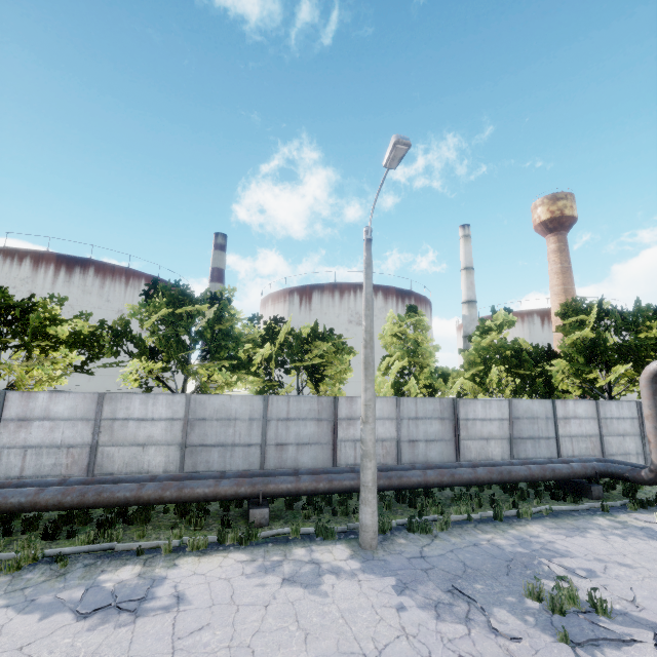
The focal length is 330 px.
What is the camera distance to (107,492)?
8852 mm

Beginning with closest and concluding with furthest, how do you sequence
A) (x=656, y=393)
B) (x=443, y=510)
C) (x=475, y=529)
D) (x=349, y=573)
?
(x=349, y=573) < (x=475, y=529) < (x=443, y=510) < (x=656, y=393)

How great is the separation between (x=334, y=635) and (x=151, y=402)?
9.72 m

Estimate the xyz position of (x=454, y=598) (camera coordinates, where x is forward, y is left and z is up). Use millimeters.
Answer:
(6473, -2478, -5330)

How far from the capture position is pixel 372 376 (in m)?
9.24

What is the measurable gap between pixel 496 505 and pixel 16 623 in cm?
1180

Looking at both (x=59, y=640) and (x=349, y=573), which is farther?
(x=349, y=573)

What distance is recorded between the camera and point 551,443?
1633 cm

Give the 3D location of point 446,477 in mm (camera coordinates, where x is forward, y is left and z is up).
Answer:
(11359, -4065, -5165)

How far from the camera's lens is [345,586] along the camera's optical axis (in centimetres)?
681

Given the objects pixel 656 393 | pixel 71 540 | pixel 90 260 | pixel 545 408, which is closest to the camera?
pixel 71 540

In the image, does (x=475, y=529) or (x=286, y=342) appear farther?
(x=286, y=342)

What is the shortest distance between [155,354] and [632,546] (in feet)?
63.7

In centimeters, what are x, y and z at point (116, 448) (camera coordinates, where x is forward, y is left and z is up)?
(1162, 750, -423)

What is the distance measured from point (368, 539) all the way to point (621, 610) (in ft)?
16.6

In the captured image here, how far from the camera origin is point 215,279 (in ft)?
237

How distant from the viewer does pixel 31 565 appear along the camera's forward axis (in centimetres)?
738

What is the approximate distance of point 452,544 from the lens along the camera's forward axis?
28.8ft

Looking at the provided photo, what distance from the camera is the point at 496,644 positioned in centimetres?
533

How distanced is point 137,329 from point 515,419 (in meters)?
80.9

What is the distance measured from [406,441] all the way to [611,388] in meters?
15.9

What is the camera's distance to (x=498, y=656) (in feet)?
16.7

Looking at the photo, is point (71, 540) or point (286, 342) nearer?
point (71, 540)
